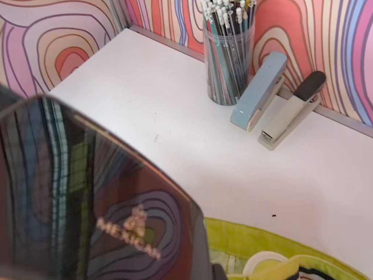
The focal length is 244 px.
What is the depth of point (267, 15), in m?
0.444
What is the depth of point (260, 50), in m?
0.501
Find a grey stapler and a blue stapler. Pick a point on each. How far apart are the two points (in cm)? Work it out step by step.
Grey stapler: pixel (291, 113), depth ≈ 42.2 cm
Blue stapler: pixel (261, 91), depth ≈ 43.7 cm
Offset across the image ≈ 6.2 cm
Depth offset = 43.7 − 42.2 = 1.5 cm
Total distance = √(offset across the image² + depth offset²) = √(6.2² + 1.5²) = 6.4 cm
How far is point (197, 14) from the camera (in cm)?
54.2
